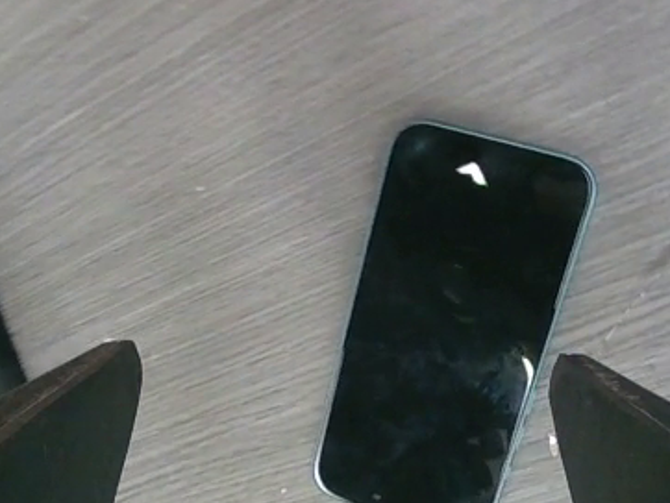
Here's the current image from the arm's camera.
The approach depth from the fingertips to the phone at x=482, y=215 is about 3.7 inches.
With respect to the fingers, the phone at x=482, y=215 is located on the right.
